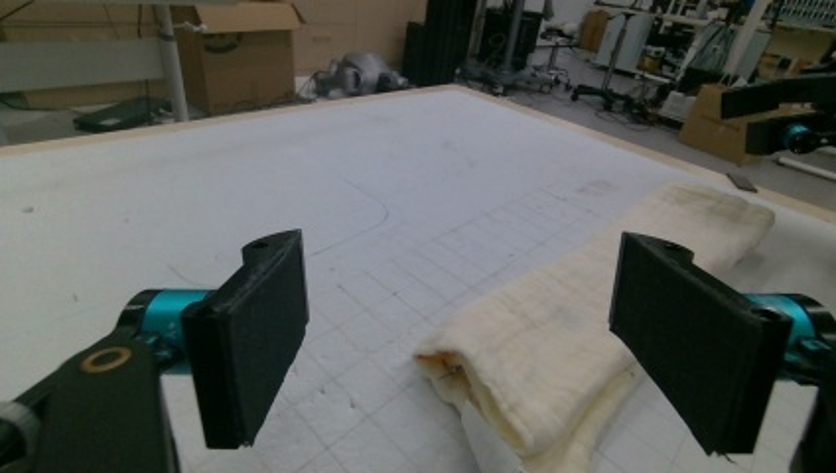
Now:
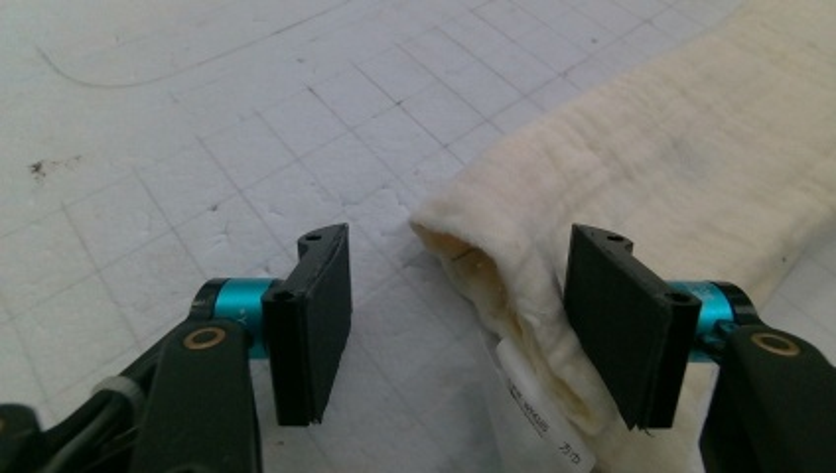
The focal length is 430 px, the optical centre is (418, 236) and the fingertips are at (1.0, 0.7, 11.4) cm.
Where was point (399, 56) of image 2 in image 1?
[392, 266]
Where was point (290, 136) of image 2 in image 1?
[330, 314]
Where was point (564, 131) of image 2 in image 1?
[495, 302]
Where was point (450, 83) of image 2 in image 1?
[425, 282]
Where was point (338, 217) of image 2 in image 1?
[363, 360]
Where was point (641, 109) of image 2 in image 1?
[538, 291]
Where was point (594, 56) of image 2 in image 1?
[511, 264]
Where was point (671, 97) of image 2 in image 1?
[553, 284]
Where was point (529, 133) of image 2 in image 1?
[475, 305]
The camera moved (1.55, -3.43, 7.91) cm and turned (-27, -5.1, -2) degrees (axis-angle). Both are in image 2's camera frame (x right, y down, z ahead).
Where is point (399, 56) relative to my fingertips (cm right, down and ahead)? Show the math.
Match in image 1: (392, 266)
Lens distortion: small
With the camera's turn undone = (392, 266) rotated by (27, 5.1, 2) degrees = (433, 53)
Parallax in x = 433 - 399 = 34 px
Pixels from centre = 433 - 418 = 15 px
Depth = (focal length * move right - pixels from centre * move ahead) / parallax = (430 * 1.55 - 15 * 7.91) / 34 = (666.5 - 118.65) / 34 = 547.85 / 34 = 16.1 cm
Right of the camera = (x - centre x) * depth / focal length = (399 - 418) * 16.1 / 430 = -0.7 cm
Down from the camera = (y - centre y) * depth / focal length = (56 - 236) * 16.1 / 430 = -6.7 cm
Offset = (right, down, depth) - fingertips = (-0.7, -6.7, 16.1) - (1.0, 0.7, 11.4) = (-1.7, -7.4, 4.7) cm
Would closing now pinch that exact spot? no
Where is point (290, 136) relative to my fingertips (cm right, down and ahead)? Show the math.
Match in image 1: (330, 314)
Lens distortion: small
With the camera's turn undone = (330, 314) rotated by (27, 5.1, 2) degrees = (369, 105)
Parallax in x = 369 - 290 = 79 px
Pixels from centre = 369 - 418 = -49 px
Depth = (focal length * move right - pixels from centre * move ahead) / parallax = (430 * 1.55 - (-49) * 7.91) / 79 = (666.5 - (-387.59)) / 79 = 1054.09 / 79 = 13.3 cm
Right of the camera = (x - centre x) * depth / focal length = (290 - 418) * 13.3 / 430 = -4.0 cm
Down from the camera = (y - centre y) * depth / focal length = (136 - 236) * 13.3 / 430 = -3.1 cm
Offset = (right, down, depth) - fingertips = (-4.0, -3.1, 13.3) - (1.0, 0.7, 11.4) = (-5.0, -3.8, 1.9) cm
Would closing now pinch that exact spot? no
